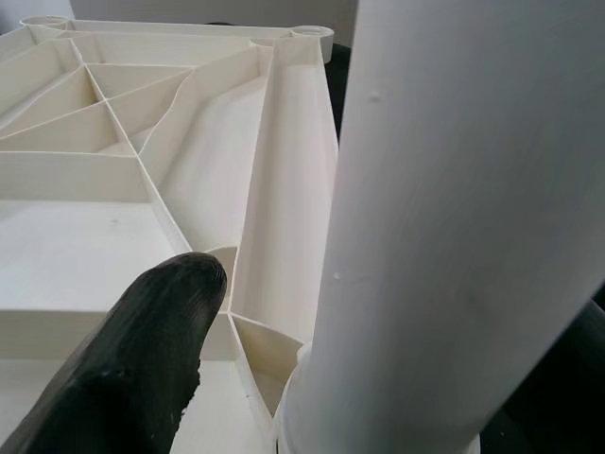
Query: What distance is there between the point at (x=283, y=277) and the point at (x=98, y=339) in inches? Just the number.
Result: 3.8
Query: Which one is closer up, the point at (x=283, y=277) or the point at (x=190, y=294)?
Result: point at (x=190, y=294)
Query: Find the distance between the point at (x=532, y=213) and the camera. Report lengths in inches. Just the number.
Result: 1.9
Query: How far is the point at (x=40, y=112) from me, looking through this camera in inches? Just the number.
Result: 9.4
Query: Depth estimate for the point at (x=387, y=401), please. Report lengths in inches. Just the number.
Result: 2.4
